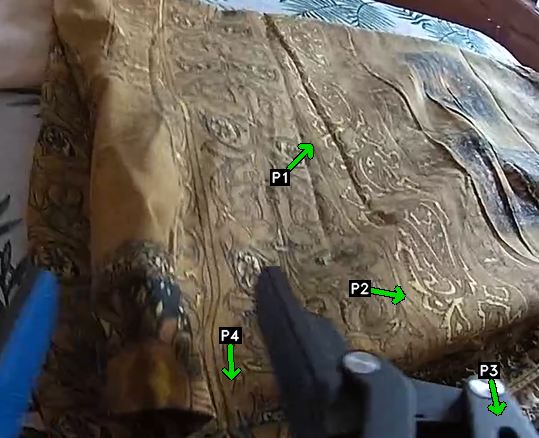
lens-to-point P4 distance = 0.146 metres
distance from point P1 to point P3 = 0.189 metres
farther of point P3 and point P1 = point P1
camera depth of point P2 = 0.175 metres
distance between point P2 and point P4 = 0.076 metres
